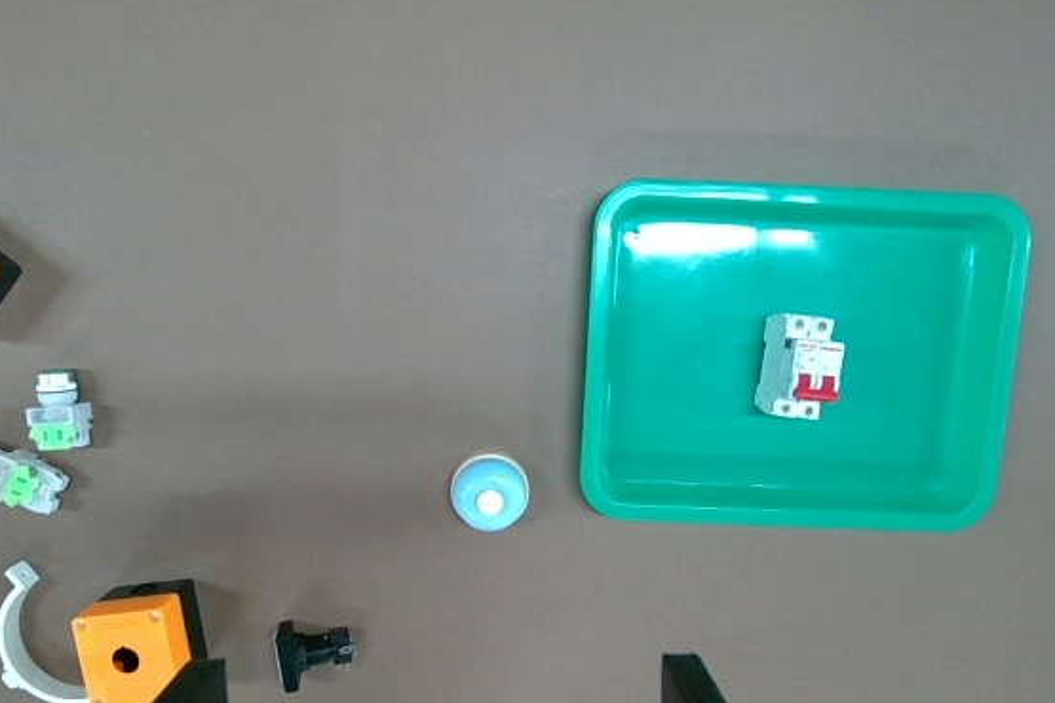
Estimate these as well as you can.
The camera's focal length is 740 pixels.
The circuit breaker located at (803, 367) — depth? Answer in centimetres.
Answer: 53.6 cm
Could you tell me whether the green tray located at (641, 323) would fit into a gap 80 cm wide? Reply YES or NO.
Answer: YES
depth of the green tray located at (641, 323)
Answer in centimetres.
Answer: 59.8 cm
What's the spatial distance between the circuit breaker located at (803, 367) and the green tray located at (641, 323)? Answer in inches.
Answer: 5.1 in
